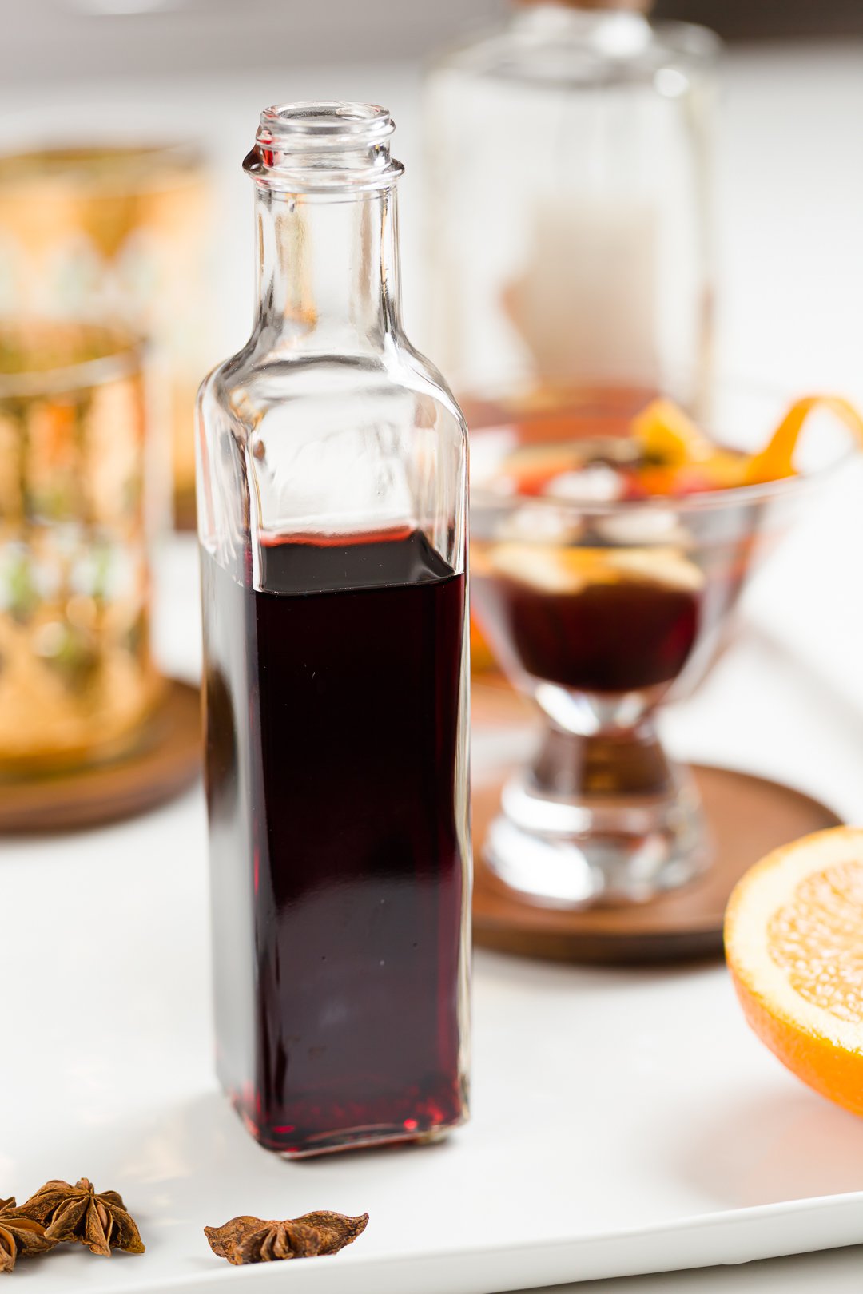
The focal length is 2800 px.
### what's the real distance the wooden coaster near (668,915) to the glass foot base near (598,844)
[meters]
0.033

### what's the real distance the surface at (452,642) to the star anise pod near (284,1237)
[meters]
0.120

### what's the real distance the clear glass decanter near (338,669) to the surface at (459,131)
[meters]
0.344

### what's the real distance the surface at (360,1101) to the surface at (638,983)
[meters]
0.092

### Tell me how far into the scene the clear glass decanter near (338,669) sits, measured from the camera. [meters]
0.544

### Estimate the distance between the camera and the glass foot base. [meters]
0.670

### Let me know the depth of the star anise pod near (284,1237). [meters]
0.531

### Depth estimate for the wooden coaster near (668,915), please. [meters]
0.644

